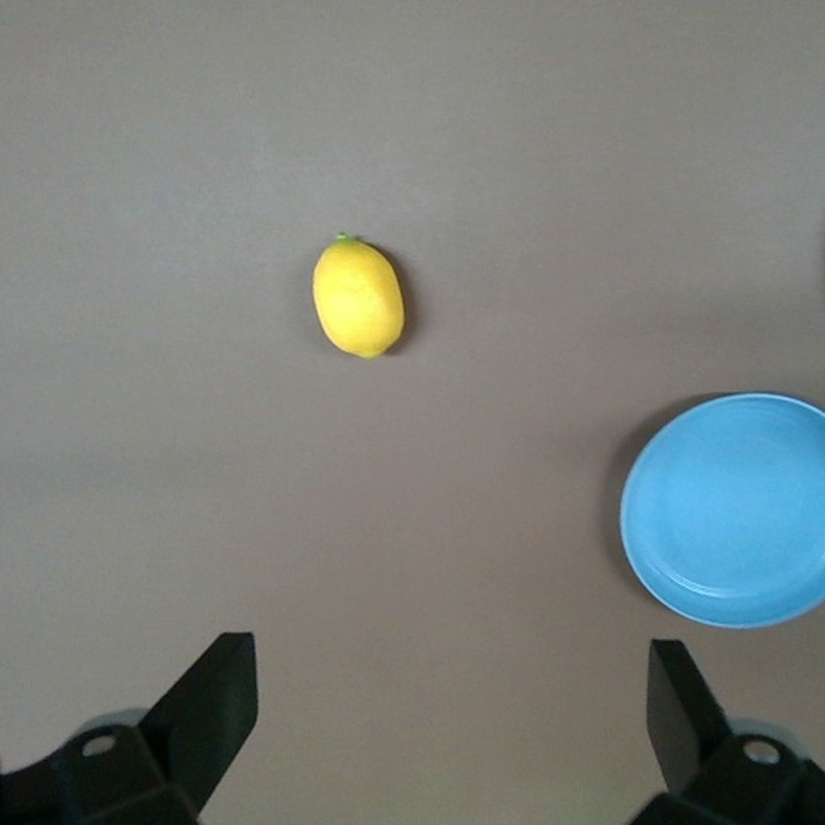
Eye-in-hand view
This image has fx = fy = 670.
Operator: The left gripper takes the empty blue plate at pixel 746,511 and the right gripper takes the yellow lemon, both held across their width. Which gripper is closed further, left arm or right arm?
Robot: right arm
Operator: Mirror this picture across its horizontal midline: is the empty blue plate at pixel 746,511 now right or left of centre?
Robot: right
